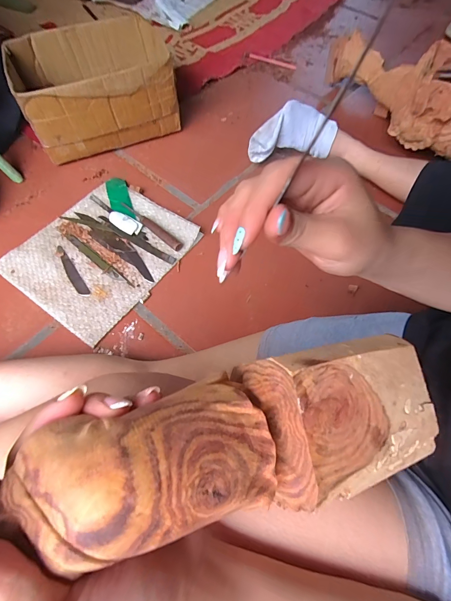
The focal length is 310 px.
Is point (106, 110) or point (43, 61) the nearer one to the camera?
point (106, 110)

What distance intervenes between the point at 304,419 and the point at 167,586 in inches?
3.81

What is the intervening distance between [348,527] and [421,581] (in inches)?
2.81

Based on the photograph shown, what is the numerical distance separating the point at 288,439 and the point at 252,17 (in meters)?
1.425

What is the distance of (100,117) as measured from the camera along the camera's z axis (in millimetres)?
700

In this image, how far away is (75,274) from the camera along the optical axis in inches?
23.86

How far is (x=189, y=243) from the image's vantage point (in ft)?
2.052

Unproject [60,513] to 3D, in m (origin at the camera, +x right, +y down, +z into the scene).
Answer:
(-0.060, 0.078, 0.110)

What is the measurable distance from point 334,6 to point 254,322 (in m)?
1.303

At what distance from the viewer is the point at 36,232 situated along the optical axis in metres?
0.676

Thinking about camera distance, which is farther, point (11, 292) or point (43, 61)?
point (43, 61)

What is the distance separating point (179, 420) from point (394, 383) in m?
0.140

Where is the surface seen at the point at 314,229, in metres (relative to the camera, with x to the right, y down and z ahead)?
(0.051, -0.040, 0.176)

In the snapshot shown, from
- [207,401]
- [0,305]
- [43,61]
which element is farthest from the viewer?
[43,61]

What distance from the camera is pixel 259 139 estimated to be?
2.281ft

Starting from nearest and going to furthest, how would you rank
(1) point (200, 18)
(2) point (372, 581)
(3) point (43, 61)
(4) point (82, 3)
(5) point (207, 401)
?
(5) point (207, 401)
(2) point (372, 581)
(3) point (43, 61)
(1) point (200, 18)
(4) point (82, 3)

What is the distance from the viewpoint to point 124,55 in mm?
820

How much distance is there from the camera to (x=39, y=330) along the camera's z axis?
1.827 feet

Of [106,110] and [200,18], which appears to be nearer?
[106,110]

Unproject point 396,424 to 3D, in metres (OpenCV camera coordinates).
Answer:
(0.105, 0.076, 0.182)

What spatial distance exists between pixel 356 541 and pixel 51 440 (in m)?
0.216

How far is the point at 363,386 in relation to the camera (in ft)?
0.587

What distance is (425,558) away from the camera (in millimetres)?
219
